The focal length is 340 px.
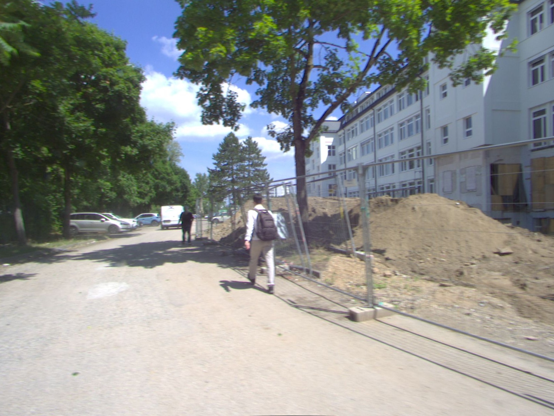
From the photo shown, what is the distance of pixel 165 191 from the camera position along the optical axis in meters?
55.0

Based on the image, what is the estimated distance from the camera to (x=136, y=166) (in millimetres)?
21045

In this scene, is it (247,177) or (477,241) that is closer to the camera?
(477,241)

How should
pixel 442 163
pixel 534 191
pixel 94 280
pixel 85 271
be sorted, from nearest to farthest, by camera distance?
pixel 94 280
pixel 85 271
pixel 534 191
pixel 442 163

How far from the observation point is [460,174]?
30.0m

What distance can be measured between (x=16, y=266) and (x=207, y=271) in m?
5.41

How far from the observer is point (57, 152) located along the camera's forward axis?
68.4ft

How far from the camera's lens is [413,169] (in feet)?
142

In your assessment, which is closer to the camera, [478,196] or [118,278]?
[118,278]

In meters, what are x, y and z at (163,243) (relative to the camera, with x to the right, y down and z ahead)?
(-5.04, 1.51, 15.36)

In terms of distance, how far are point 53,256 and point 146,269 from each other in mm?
5073

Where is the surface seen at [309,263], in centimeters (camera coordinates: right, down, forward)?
(71, 116, 734)

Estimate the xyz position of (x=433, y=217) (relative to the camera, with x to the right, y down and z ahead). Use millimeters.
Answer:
(4834, 291, 10267)

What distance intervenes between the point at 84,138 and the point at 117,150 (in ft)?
8.16

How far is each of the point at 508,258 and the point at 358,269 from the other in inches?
186

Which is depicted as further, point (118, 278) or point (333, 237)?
point (333, 237)

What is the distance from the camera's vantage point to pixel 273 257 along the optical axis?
6.15 meters

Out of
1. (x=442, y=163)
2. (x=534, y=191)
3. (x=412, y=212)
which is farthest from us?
(x=442, y=163)

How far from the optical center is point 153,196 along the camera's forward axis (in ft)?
173

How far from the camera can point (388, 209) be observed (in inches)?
509

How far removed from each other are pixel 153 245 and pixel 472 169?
2640 centimetres

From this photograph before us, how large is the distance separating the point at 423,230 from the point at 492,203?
2154cm

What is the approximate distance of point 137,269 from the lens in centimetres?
856
